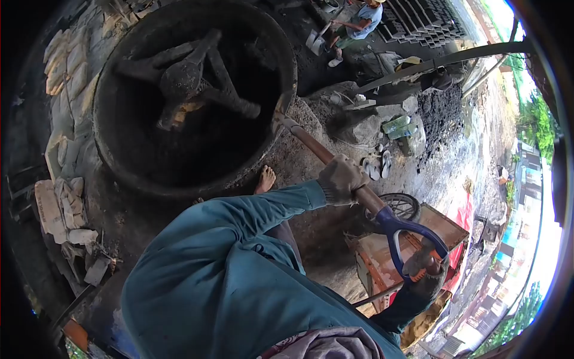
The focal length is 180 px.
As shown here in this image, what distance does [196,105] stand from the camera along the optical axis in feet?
4.052

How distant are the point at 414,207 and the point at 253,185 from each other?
4.109 feet

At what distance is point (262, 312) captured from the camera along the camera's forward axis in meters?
0.152

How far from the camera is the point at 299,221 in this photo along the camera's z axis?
138.4 cm

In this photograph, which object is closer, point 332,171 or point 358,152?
point 332,171

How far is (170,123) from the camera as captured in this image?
3.330ft

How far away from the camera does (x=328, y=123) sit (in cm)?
145.4

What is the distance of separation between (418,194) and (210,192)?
2341mm

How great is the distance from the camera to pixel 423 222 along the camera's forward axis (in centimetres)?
115.4

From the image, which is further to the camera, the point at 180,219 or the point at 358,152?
the point at 358,152

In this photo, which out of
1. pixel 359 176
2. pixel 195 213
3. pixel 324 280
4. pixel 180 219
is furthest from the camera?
pixel 324 280

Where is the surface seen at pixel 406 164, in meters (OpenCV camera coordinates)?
(1.339, -0.186, 1.695)

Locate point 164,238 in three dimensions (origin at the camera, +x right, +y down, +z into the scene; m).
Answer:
(-0.155, 0.074, 0.192)

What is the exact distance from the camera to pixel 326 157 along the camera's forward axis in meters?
0.485

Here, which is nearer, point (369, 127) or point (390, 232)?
point (390, 232)

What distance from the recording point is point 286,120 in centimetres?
65.0

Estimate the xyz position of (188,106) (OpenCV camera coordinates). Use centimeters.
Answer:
(-74.9, -57.8, 120.7)

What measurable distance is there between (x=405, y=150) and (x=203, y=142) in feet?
6.191

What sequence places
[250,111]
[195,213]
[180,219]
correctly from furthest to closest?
[250,111], [195,213], [180,219]

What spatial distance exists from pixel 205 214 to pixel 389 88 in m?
2.057

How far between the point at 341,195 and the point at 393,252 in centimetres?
17.1

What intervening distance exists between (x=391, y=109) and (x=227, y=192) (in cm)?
148.6

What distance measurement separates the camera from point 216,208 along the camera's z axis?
12.51 inches
